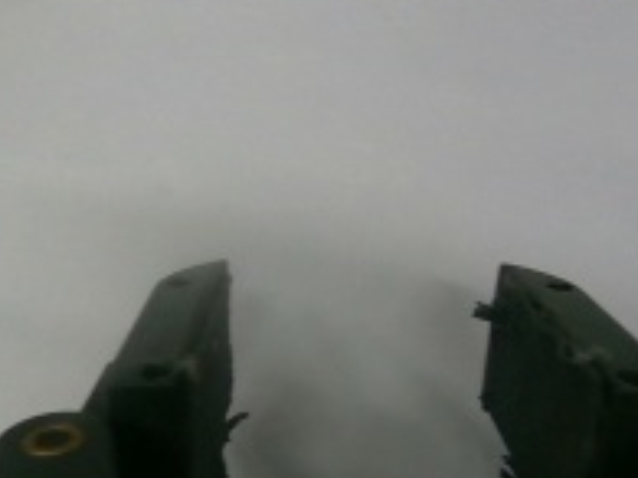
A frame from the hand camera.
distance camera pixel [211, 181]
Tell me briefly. Measured from the camera, pixel [211, 181] is 14.7 centimetres away.
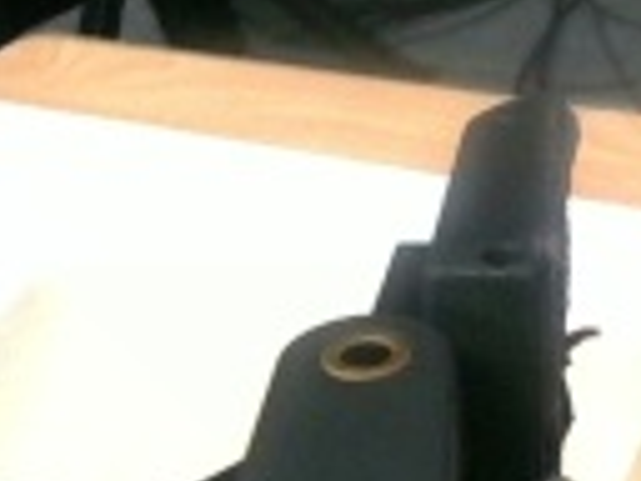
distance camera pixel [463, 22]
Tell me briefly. Measured from the camera, pixel [463, 22] is 162.9 centimetres away.
